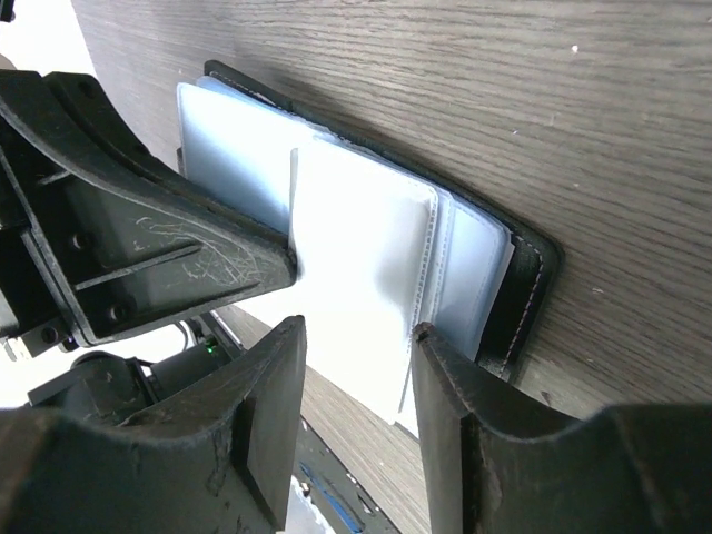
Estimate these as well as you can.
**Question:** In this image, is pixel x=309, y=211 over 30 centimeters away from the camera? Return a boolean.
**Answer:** False

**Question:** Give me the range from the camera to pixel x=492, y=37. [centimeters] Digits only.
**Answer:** 10.0

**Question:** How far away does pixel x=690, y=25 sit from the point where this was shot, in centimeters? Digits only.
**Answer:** 7.1

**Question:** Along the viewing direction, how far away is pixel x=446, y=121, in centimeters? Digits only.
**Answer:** 11.9

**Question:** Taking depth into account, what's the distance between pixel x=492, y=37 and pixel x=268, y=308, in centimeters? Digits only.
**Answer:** 14.4

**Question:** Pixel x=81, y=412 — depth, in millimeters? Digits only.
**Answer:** 358

